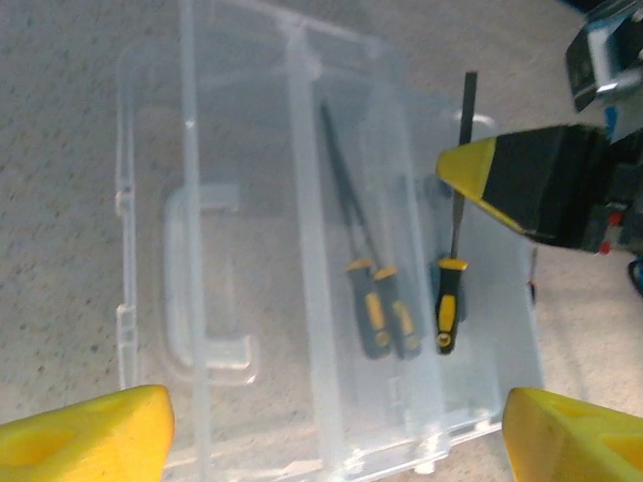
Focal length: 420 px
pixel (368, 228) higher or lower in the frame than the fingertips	higher
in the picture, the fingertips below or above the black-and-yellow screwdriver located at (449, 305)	below
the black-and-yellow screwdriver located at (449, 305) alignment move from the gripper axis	right by 2.7 inches and down by 2.8 inches
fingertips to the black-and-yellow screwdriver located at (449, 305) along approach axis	5.9 inches
